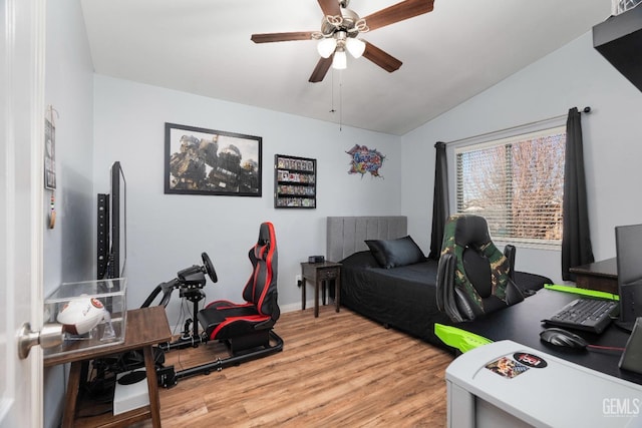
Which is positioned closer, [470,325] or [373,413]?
[470,325]

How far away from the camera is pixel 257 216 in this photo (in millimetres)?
3314

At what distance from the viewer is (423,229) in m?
4.31

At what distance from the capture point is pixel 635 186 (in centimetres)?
251

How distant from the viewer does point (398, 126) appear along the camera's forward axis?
4.27 meters

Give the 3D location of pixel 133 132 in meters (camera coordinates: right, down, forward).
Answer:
(-1.76, -0.76, 2.67)

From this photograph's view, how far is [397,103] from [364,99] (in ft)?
1.61

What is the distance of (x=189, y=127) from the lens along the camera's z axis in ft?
9.51

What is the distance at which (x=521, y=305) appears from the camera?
1.39 meters

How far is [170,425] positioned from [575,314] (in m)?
2.15

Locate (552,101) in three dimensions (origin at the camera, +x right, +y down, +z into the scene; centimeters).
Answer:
(243, -118, 299)

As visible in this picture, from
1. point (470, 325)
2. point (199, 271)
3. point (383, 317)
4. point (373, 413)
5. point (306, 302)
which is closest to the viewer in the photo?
point (470, 325)

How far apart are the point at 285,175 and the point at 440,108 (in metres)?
2.30

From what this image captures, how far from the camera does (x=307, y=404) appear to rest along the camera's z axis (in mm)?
1841

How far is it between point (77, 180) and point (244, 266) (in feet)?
5.54

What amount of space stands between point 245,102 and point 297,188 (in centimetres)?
115

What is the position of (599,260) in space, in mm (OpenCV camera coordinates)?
(2654, 440, 2709)

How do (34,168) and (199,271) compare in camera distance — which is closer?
(34,168)

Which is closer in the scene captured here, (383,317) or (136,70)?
(136,70)

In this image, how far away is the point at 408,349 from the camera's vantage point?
2.59m

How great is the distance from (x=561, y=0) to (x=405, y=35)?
122 centimetres

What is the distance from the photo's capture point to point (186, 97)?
9.52 ft

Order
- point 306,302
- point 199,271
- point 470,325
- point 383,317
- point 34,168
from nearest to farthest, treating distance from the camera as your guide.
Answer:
1. point 34,168
2. point 470,325
3. point 199,271
4. point 383,317
5. point 306,302
